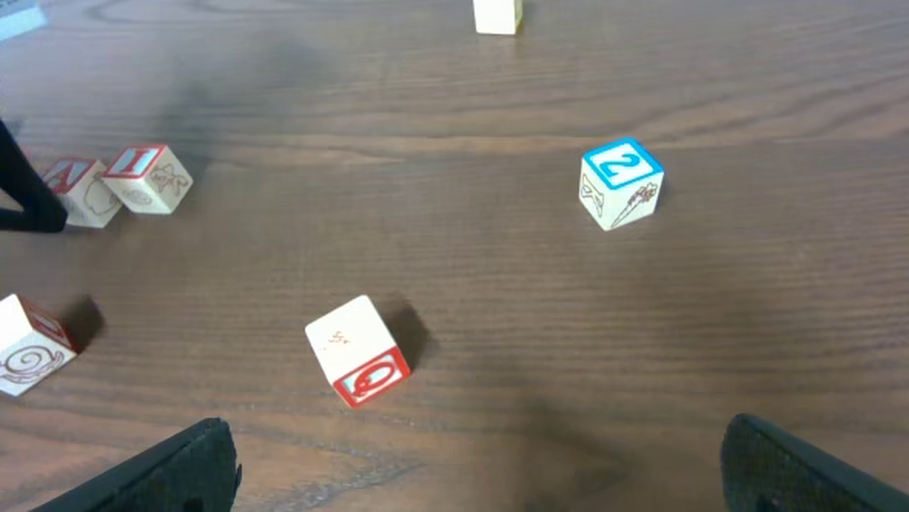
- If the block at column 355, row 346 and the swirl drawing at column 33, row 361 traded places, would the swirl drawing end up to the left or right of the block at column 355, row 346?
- right
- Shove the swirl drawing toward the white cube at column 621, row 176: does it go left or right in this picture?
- right
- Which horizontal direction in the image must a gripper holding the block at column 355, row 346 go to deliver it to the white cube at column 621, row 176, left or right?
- right
